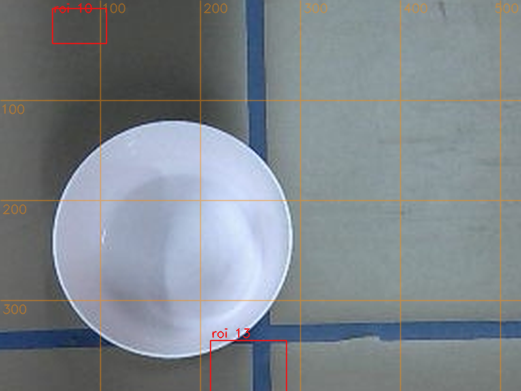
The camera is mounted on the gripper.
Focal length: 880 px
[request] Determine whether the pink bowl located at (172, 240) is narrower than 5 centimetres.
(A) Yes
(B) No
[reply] (B)
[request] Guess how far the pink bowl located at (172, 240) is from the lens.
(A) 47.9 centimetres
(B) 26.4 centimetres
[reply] (A)
